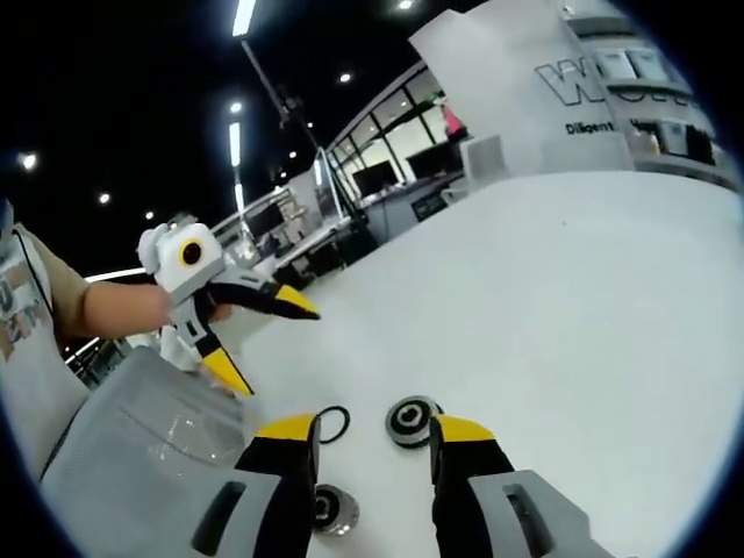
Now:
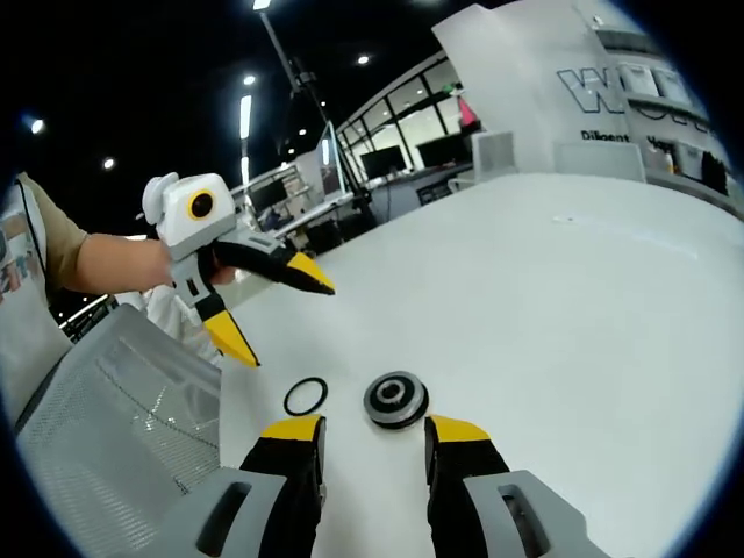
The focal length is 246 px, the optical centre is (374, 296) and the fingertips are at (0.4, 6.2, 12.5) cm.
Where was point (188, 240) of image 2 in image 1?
[184, 285]
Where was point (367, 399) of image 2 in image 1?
[389, 423]
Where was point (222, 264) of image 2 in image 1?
[218, 302]
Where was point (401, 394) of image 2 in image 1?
[419, 417]
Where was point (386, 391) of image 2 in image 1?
[405, 415]
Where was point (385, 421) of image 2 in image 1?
[406, 442]
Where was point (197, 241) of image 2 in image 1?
[191, 285]
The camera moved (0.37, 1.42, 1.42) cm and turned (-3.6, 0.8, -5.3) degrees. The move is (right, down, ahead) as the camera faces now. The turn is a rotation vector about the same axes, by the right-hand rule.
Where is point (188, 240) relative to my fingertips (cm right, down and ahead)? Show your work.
In image 1: (184, 285)
Lens distortion: too large to triangulate
Estimated depth ≈ 16.4 cm
Right of the camera ≈ -16.0 cm
Down from the camera ≈ -4.8 cm
From the fingertips = (right, down, depth) − fingertips = (-16.0, -4.8, 16.4) − (0.4, 6.2, 12.5) = (-16.4, -11.0, 3.9) cm
Is that point where the fingertips would close? no
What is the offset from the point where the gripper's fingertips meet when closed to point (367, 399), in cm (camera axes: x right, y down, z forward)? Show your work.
In image 1: (389, 423)
Lens distortion: small
Corrected for the turn = (389, 423) rotated by (3.6, -0.8, 5.3) degrees = (374, 405)
Shift in x = 374 − 367 = 7 px, too small to triangulate
Estimated depth ≈ 15.7 cm
Right of the camera ≈ -0.5 cm
Down from the camera ≈ 7.0 cm
From the fingertips = (right, down, depth) − fingertips = (-0.5, 7.0, 15.7) − (0.4, 6.2, 12.5) = (-0.9, 0.8, 3.2) cm
Is that point where the fingertips would close? no
